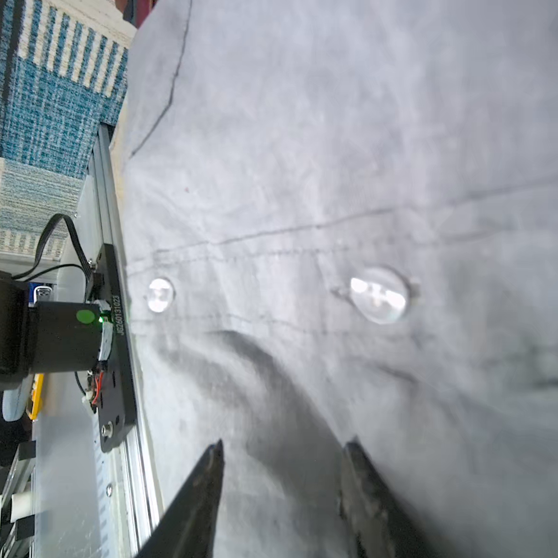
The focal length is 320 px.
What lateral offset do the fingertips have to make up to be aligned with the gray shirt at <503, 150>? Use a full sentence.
I need to move sideways to line up with the gray shirt at <503, 150>, and the move is 0.046 m right.
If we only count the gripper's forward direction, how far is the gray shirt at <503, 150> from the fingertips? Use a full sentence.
Counting only the direction the gripper points, the gray shirt at <503, 150> is ahead of the jaw tips by 0.008 m.
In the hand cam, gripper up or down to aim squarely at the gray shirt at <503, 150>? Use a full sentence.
Seen from the hand camera, aiming at the gray shirt at <503, 150> calls for a shift up.
